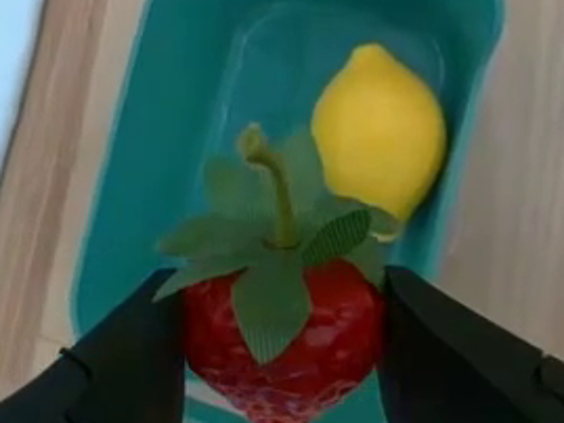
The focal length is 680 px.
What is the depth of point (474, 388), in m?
0.069
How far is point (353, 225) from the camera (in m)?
0.097
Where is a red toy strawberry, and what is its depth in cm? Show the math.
Pixel: (277, 279)
Edge pixels: (212, 212), (368, 371)
Size in pixels = √((368 - 212)² + (371 - 212)²) = 223 px
Real size ≈ 3.2 cm
Distance = focal length · real size / size in pixels = 680 · 3.2 / 223 = 9.8 cm
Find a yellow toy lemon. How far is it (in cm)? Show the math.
Pixel: (380, 124)
Edge pixels: (323, 94), (435, 178)
Size in pixels = √((435 - 323)² + (178 - 94)²) = 140 px
Real size ≈ 4.4 cm
Distance = focal length · real size / size in pixels = 680 · 4.4 / 140 = 21.4 cm
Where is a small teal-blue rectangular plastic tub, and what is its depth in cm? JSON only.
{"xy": [263, 9], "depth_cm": 25.5}
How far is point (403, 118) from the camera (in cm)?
20.4
